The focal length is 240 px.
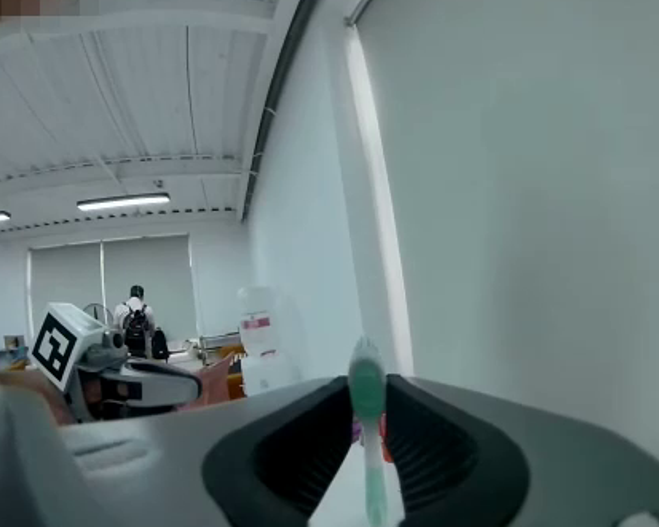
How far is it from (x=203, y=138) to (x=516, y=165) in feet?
9.098

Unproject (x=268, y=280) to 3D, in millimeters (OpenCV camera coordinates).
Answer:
(-640, 177, 2545)

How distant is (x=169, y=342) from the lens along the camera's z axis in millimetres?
4245

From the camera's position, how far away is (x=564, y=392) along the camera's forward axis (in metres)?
0.327

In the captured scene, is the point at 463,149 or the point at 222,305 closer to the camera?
the point at 463,149

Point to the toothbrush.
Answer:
(370,443)

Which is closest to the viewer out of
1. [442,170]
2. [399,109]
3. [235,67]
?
[442,170]

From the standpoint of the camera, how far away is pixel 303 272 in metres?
1.292

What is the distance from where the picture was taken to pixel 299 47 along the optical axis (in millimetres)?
1191

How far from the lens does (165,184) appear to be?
3.130 m

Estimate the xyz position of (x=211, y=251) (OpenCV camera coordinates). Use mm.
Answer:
(-2358, -225, 4672)

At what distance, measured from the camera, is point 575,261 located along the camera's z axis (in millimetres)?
312

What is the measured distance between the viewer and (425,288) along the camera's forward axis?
70.8cm

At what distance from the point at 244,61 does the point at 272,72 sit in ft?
1.071

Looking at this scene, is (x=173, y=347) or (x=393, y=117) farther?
(x=173, y=347)

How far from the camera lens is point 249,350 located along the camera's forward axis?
1.606 metres

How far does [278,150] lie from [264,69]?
58.2cm

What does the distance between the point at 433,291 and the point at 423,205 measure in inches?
10.53
